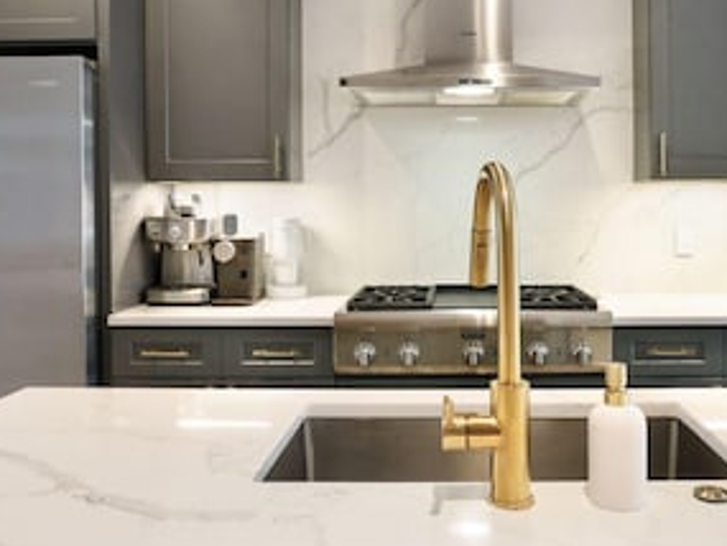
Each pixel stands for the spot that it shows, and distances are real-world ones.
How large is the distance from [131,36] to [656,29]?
1.92 m

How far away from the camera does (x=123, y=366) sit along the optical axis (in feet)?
9.00

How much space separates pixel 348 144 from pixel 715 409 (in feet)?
7.26

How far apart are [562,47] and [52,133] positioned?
194 cm

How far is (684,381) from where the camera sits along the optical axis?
8.51 ft

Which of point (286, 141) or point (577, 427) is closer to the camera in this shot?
point (577, 427)

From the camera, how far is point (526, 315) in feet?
8.61

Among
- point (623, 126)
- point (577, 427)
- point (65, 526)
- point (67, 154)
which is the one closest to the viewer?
point (65, 526)

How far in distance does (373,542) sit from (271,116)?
2.31m

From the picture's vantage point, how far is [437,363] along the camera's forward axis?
2.66 m

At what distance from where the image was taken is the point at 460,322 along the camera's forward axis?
2.63 metres

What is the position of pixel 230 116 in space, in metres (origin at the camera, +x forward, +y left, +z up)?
(2.99, 0.49, 0.60)

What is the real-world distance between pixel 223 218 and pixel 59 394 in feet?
5.38

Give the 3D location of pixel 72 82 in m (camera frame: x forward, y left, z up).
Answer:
(2.57, 0.90, 0.61)

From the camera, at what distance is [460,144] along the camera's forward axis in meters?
3.22

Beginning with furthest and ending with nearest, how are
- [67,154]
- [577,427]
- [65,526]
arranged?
[67,154] > [577,427] > [65,526]

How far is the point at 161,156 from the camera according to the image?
3.03 meters

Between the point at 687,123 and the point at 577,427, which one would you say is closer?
the point at 577,427

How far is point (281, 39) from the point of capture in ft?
9.61

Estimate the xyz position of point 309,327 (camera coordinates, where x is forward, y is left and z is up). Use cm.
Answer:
(271, 17, -18)

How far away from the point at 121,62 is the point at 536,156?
5.32 ft

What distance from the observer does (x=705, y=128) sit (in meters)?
2.79
